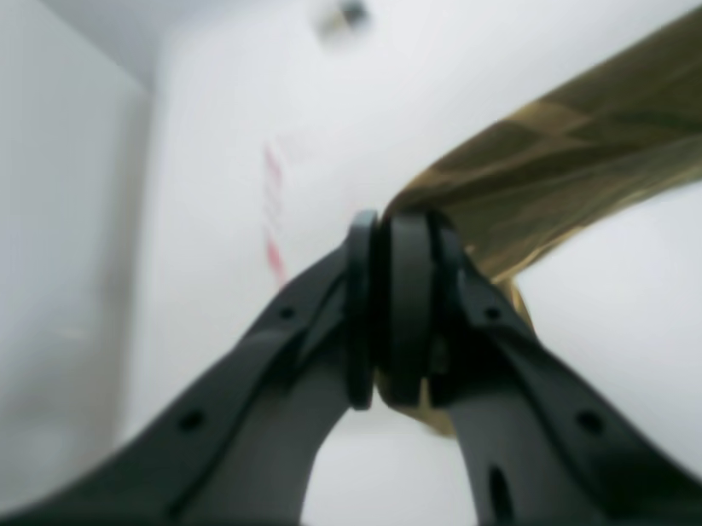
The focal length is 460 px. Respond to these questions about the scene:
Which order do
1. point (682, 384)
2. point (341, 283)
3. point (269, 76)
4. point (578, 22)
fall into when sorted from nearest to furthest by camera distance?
point (341, 283) → point (682, 384) → point (578, 22) → point (269, 76)

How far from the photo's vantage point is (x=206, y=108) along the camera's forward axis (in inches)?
19.75

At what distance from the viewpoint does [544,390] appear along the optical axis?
0.065 meters

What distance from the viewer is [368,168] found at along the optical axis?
39.1cm

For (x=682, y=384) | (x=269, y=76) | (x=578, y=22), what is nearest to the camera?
(x=682, y=384)

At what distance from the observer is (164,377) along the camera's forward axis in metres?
0.408

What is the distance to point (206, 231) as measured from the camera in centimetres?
44.2

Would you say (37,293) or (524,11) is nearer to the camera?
(524,11)

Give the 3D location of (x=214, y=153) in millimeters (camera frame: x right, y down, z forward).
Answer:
(-132, -108, 472)

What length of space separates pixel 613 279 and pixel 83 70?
682 millimetres

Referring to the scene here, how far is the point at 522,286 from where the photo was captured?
0.305 m

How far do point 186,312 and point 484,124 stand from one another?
0.975 ft

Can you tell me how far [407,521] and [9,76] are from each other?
0.629 m

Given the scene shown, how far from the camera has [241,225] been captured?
0.427 meters

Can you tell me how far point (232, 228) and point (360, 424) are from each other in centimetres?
21.0

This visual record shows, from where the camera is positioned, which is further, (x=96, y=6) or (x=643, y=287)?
(x=96, y=6)

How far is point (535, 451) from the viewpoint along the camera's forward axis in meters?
0.062

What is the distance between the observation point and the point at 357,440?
0.322 metres

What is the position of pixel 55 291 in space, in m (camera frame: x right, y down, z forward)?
(-0.332, 0.033, 0.557)

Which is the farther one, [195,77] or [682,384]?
[195,77]

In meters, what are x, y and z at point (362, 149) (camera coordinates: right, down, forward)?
(0.011, -0.097, 0.400)

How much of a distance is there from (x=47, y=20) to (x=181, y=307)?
0.450m

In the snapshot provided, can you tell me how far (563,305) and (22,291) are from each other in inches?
21.55
